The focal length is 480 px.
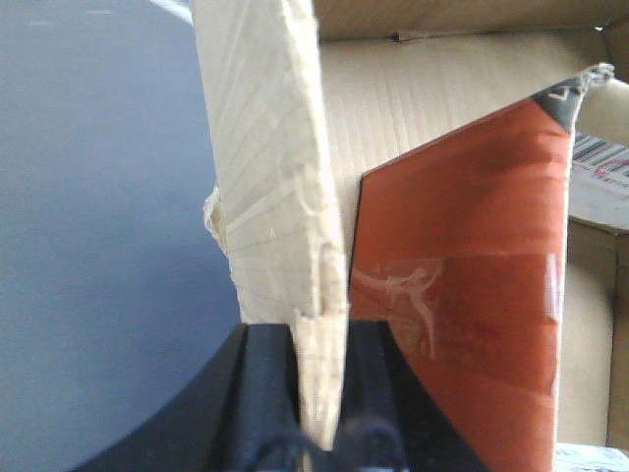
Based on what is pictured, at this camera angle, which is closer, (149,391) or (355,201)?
(355,201)

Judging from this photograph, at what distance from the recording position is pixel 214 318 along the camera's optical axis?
500 millimetres

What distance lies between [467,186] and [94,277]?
41.4 centimetres

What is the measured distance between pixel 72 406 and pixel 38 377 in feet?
0.126

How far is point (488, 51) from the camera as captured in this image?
1.063ft

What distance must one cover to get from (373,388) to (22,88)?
2.094 feet

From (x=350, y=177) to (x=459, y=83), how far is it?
0.328ft

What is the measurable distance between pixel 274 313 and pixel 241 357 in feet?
0.066

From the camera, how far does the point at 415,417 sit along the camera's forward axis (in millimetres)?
79

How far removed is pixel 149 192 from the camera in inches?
22.21

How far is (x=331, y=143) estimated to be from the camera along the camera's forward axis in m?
0.289

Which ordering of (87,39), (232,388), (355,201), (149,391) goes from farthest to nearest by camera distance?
(87,39) > (149,391) > (355,201) > (232,388)

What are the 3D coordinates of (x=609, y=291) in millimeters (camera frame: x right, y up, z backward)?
(199, -50, -318)

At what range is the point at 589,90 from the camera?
15.2cm

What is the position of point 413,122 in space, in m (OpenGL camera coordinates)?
(0.069, 0.057, -0.302)

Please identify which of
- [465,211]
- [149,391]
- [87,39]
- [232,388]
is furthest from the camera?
[87,39]

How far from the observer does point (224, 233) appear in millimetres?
185

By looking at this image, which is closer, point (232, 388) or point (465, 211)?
point (232, 388)

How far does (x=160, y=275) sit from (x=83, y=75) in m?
0.298

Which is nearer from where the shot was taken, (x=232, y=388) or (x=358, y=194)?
(x=232, y=388)

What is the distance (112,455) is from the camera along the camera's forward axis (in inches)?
2.66

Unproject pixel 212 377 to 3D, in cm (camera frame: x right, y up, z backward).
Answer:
(-1.6, -3.0, -8.9)

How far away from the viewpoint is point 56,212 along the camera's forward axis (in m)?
0.511
